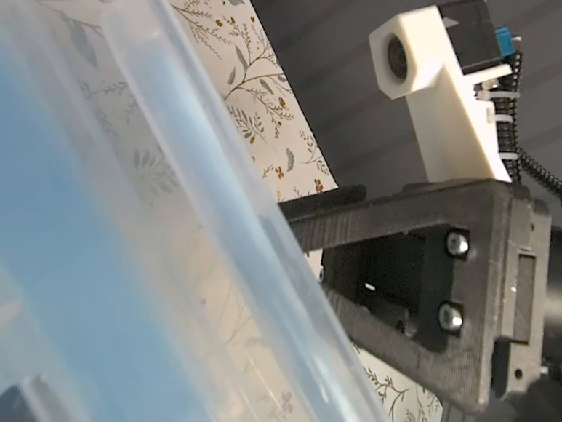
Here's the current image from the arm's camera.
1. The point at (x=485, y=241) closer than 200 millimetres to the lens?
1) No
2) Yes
2) Yes
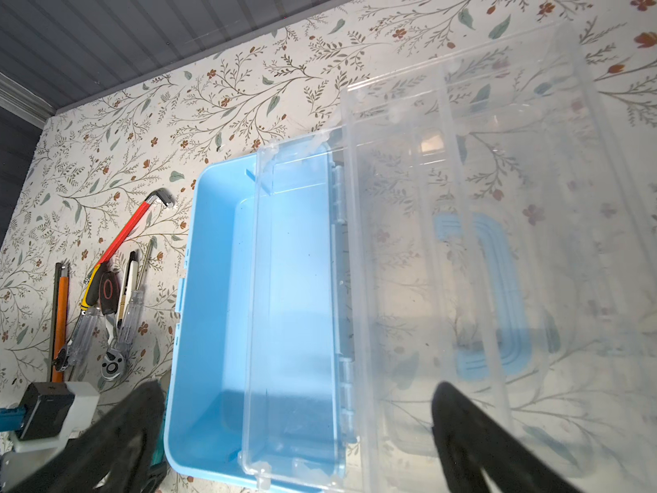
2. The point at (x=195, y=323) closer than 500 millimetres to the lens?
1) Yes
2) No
1) Yes
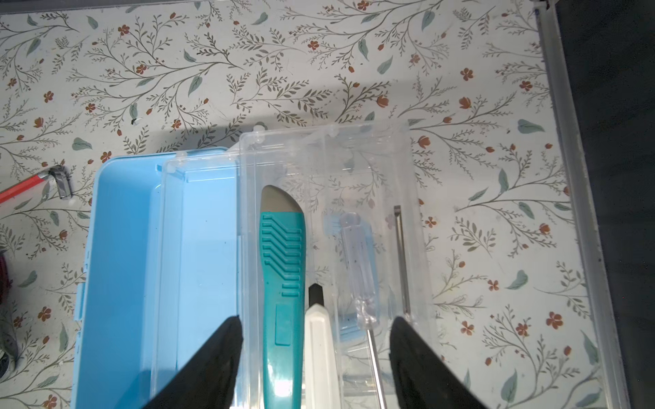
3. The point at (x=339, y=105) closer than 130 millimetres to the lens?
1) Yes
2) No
2) No
